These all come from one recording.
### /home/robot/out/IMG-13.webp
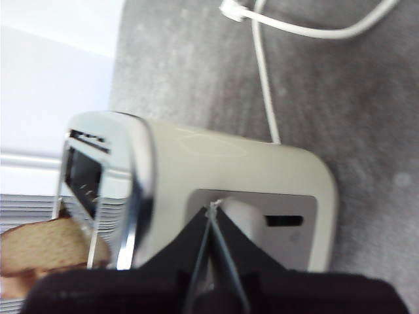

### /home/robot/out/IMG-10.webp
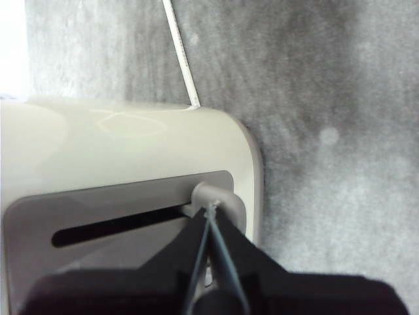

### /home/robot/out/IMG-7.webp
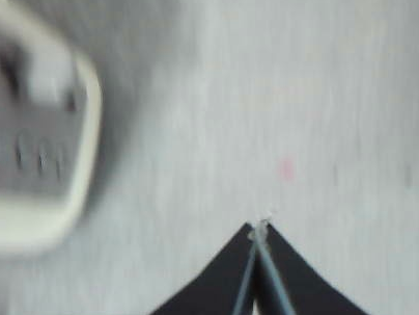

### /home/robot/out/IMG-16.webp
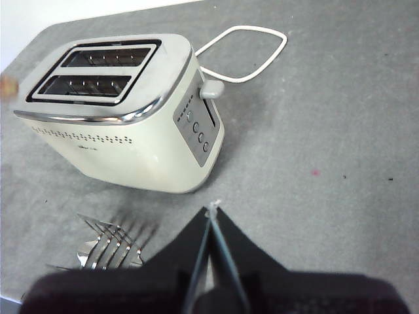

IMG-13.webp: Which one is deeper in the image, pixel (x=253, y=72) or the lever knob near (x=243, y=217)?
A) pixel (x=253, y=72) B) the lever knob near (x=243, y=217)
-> A)
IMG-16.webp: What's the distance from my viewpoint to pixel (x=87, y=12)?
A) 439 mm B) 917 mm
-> B)
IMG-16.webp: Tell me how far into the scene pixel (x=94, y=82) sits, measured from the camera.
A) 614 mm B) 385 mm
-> B)
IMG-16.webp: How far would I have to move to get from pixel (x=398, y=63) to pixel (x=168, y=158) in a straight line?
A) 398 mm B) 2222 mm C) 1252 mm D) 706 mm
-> A)
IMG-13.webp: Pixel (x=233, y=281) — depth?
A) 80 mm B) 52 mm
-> A)
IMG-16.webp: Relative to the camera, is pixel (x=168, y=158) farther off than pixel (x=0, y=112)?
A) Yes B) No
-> B)
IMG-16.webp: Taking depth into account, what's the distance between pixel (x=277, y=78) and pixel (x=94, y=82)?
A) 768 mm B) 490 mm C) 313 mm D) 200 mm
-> C)
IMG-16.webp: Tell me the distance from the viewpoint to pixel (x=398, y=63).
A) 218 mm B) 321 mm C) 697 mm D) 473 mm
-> D)
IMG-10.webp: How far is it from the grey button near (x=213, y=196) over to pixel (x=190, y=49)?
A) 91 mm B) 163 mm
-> B)
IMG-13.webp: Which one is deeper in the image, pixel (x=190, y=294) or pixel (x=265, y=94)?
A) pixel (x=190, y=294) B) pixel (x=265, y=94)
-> B)
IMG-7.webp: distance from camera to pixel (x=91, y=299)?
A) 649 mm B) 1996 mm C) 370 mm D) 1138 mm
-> C)
